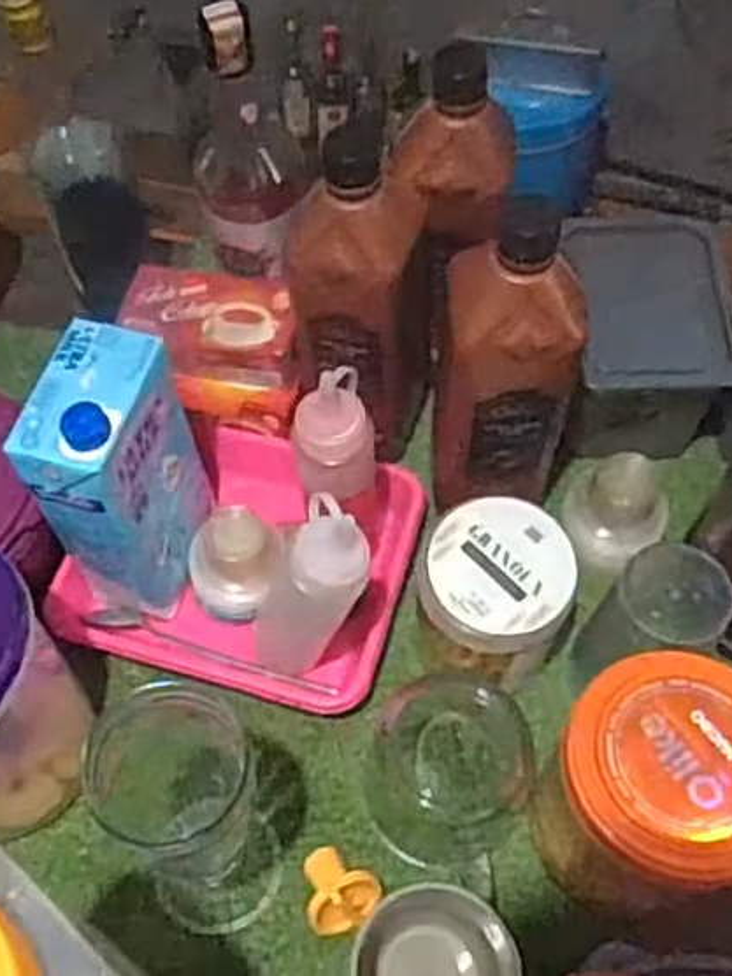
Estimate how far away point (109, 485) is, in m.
0.601
